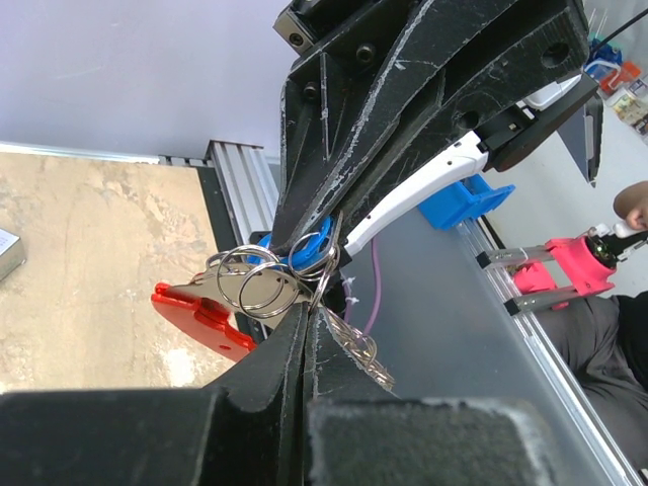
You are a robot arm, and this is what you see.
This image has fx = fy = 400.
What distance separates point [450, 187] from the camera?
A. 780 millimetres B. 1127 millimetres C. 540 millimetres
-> A
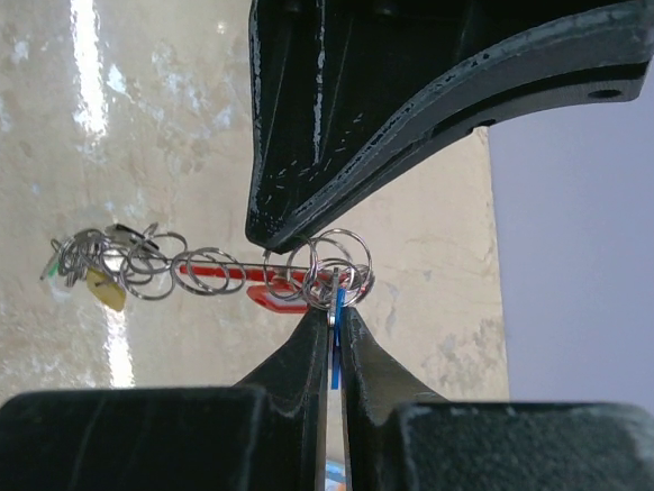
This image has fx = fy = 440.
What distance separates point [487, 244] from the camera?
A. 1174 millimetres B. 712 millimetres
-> B
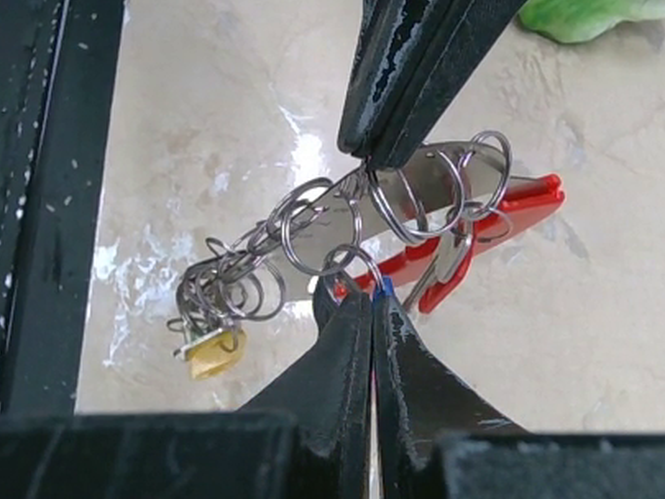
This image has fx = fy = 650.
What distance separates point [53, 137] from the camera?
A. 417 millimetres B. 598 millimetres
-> A
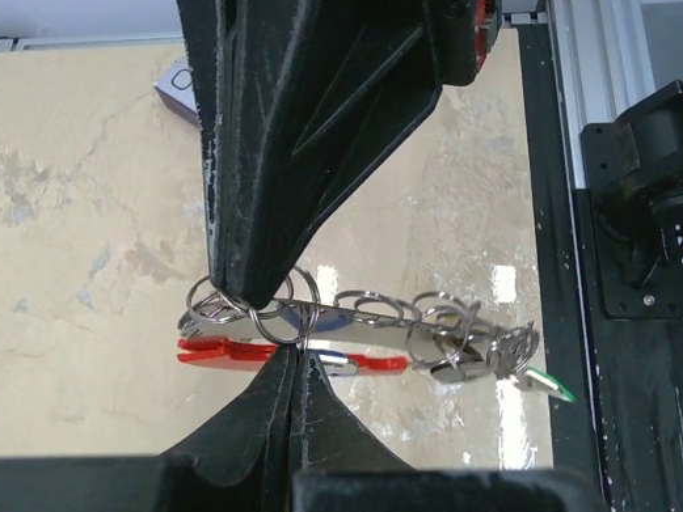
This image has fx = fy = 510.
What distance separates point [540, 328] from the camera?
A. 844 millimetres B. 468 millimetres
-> B
